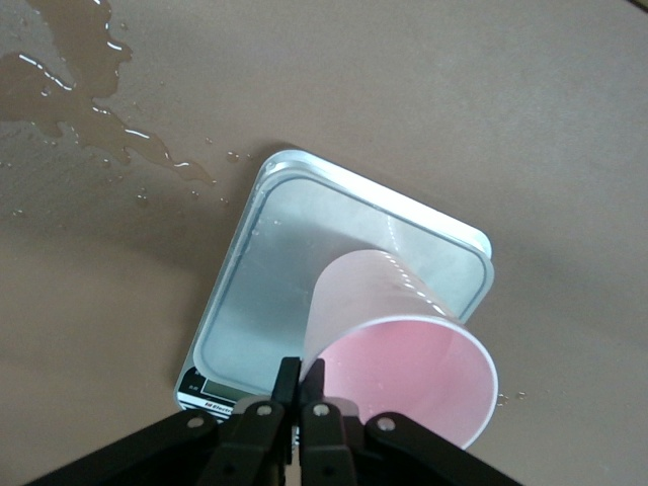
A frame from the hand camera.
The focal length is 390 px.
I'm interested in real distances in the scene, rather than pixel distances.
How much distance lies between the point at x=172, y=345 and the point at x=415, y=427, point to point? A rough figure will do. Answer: Approx. 21 centimeters.
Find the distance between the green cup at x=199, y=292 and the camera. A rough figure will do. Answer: Not in frame.
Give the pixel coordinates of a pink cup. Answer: x=405, y=349
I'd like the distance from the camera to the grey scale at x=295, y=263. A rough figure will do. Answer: Approx. 21 centimeters.
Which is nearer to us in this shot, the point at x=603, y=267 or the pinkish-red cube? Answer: No pinkish-red cube visible.
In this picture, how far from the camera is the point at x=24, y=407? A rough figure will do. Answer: Approx. 29 centimeters.
